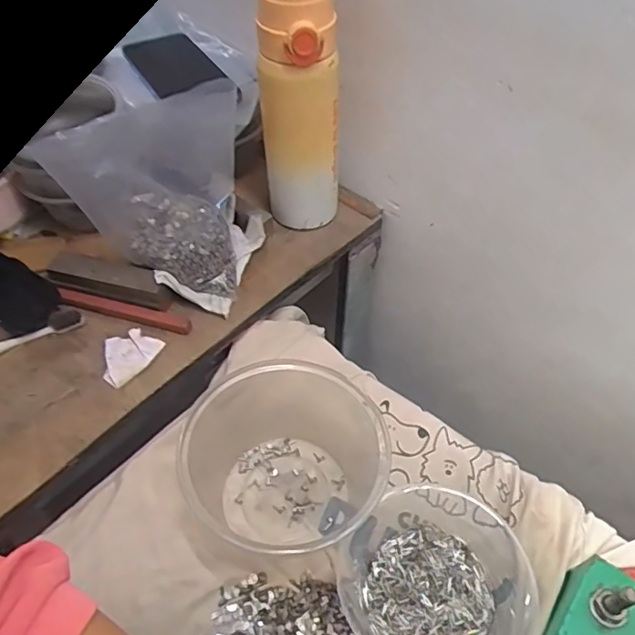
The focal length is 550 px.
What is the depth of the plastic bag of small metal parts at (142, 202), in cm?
47.4
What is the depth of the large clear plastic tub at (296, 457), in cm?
42.1
